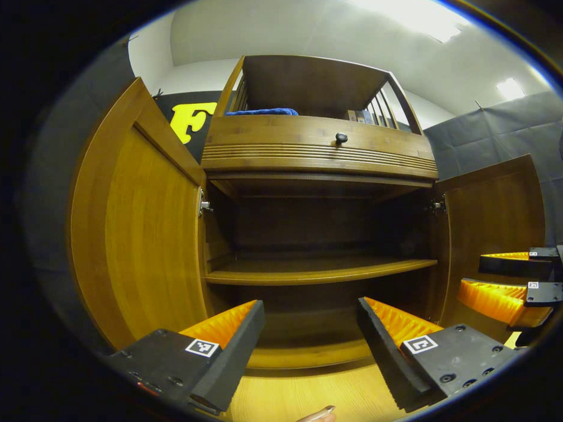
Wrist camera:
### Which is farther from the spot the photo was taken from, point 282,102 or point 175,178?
Point 282,102 is deeper.

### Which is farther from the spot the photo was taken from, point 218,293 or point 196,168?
Point 218,293 is deeper.

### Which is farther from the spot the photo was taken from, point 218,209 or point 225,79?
Point 225,79 is deeper.

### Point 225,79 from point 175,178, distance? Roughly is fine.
Approximately 133 centimetres.

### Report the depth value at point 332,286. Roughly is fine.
I'd say 67 centimetres.

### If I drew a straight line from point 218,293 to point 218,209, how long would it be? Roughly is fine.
approx 23 centimetres

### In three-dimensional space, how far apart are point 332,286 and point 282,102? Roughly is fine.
Best guess: 96 centimetres.

